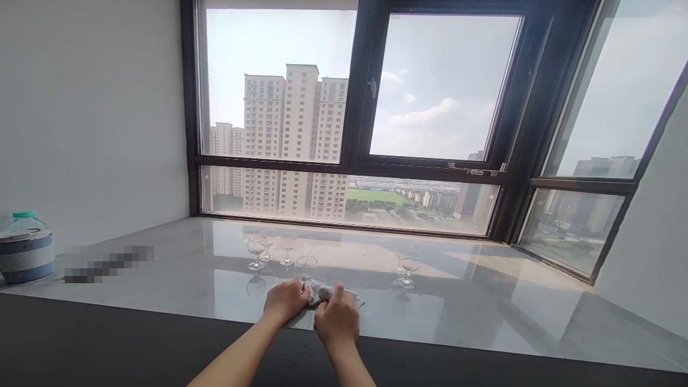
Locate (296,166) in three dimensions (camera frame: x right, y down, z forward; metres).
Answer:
(-0.325, -0.242, 1.229)

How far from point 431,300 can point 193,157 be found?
6.100 feet

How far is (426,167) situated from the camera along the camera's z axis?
1.233 metres

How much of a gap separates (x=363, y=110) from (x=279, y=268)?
997mm

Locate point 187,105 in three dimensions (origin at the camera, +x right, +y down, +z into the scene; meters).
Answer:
(-0.803, -0.599, 0.901)

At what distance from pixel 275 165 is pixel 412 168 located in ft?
3.032

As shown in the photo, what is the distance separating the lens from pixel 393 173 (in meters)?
1.227

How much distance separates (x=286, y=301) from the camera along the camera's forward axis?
0.417 meters

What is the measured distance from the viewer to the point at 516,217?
3.322 feet

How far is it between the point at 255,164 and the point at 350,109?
828 mm

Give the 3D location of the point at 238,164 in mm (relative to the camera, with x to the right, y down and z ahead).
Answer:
(-783, -291, 1326)

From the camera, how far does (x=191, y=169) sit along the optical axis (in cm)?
103.2

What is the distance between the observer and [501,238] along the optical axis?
3.454 feet

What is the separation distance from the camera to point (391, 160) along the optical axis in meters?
1.212

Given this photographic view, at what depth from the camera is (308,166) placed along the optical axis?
120.6 centimetres

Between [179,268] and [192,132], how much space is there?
892mm

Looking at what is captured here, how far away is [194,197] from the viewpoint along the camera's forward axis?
108.9cm

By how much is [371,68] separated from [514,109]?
0.730 meters
